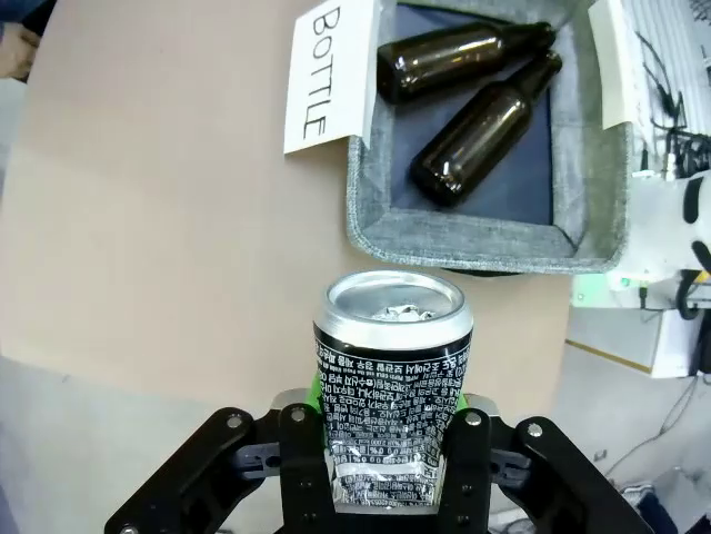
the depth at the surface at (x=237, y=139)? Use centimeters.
33 centimeters

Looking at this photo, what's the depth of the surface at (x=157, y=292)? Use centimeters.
33 centimeters

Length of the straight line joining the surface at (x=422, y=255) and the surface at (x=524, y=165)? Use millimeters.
163 millimeters

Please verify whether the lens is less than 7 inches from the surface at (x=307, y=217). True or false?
false

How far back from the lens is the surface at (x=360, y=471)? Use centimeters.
11 centimeters

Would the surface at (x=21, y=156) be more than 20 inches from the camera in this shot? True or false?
false

